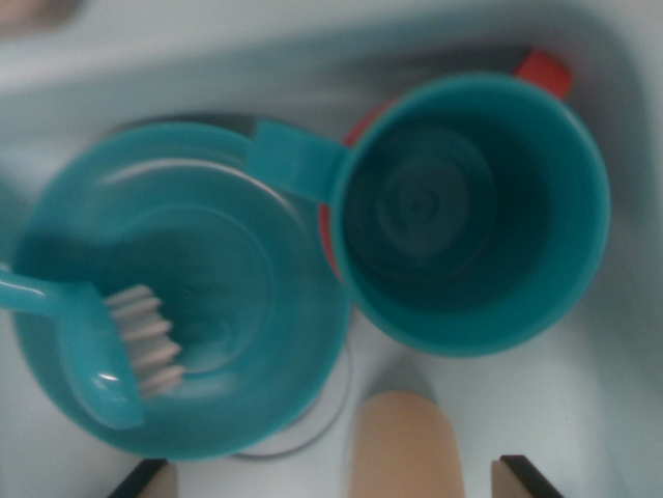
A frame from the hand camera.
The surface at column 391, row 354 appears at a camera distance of 7.7 inches.
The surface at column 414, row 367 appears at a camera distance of 7.7 inches.
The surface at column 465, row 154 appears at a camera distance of 6.5 inches.
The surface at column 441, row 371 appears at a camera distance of 7.7 inches.
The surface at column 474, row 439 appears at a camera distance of 7.8 inches.
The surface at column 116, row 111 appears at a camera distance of 6.7 inches.
